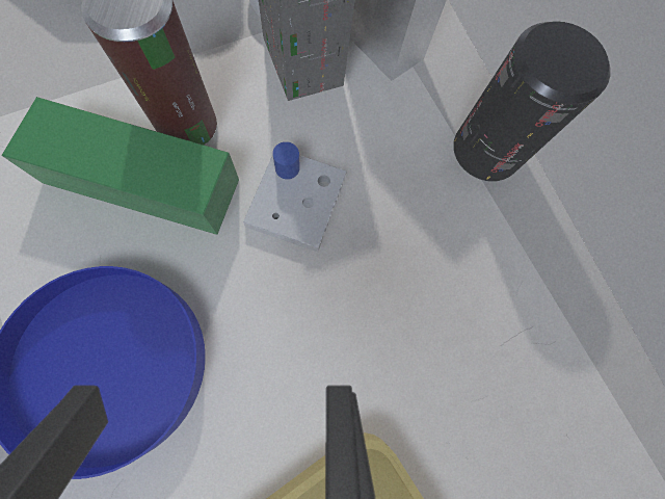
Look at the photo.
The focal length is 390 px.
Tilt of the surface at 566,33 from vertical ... 90 deg
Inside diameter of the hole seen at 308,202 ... 10mm
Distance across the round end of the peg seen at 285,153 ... 21mm
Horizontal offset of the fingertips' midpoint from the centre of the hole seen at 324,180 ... 169mm
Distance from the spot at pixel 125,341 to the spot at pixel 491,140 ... 327mm
